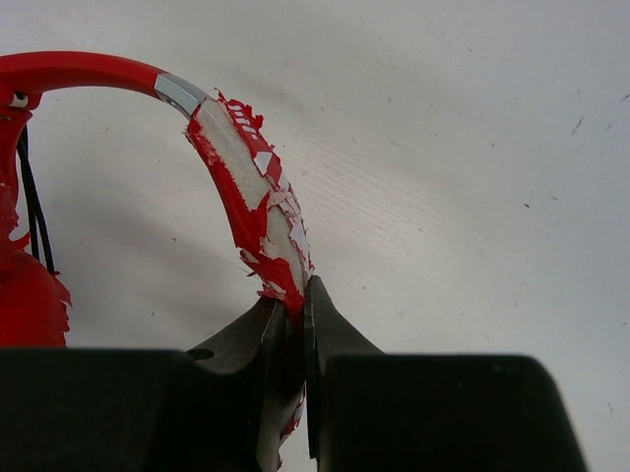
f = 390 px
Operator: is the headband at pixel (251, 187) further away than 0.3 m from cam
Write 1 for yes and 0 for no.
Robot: 0
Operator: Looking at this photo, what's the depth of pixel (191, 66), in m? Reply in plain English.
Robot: Close to 0.266 m.
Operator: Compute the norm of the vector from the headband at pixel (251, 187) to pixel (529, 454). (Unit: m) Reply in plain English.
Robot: The distance is about 0.092 m.
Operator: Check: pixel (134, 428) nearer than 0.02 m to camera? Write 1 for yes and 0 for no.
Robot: 0
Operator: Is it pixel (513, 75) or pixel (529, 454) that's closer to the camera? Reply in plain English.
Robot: Looks like pixel (529, 454).
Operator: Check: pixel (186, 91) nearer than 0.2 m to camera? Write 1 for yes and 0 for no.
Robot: 1
